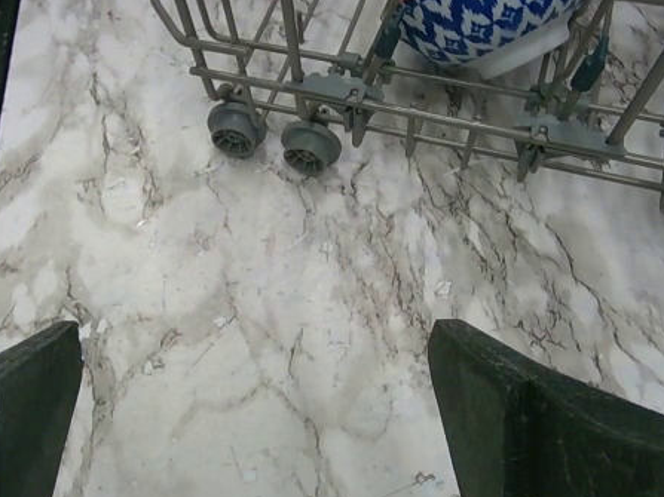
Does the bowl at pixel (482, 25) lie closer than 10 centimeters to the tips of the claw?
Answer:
no
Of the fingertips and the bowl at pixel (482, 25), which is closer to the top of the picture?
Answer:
the bowl at pixel (482, 25)
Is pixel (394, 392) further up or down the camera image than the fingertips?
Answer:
down
